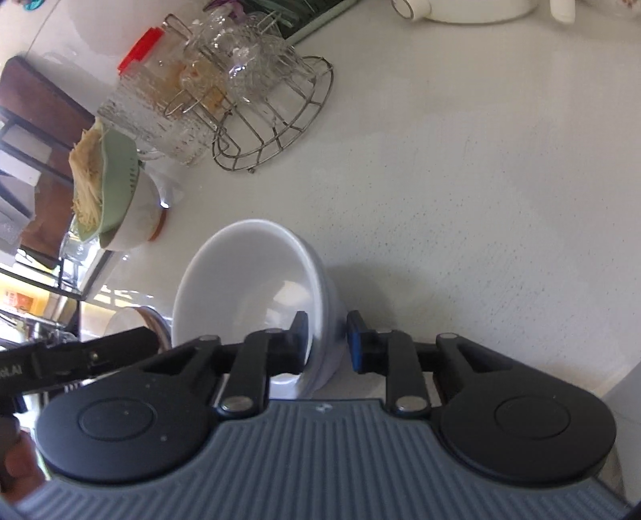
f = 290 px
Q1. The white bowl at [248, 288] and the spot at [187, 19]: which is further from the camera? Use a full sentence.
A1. Comparing the spot at [187, 19] and the white bowl at [248, 288], the more distant object is the spot at [187, 19].

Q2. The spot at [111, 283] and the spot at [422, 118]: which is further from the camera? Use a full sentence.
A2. Comparing the spot at [422, 118] and the spot at [111, 283], the more distant object is the spot at [111, 283].

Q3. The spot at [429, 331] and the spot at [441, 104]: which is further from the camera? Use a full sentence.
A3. Comparing the spot at [441, 104] and the spot at [429, 331], the more distant object is the spot at [441, 104].

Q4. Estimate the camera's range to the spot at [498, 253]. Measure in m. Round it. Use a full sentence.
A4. The depth of the spot at [498, 253] is 0.15 m.

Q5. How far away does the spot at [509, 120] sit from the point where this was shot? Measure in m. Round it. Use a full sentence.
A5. The distance between the lens and the spot at [509, 120] is 0.16 m.

